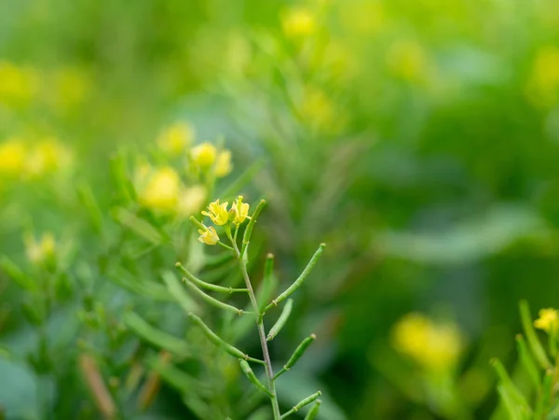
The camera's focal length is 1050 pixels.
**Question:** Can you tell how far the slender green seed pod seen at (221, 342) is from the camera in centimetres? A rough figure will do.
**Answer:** It's about 33 centimetres away.

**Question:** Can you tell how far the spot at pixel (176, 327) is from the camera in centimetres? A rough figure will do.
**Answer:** It's about 47 centimetres away.

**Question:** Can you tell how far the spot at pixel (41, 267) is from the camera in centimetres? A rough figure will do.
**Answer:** It's about 41 centimetres away.

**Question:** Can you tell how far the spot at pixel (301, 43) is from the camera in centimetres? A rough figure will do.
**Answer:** It's about 49 centimetres away.

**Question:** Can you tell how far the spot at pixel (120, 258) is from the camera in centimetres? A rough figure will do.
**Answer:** It's about 41 centimetres away.

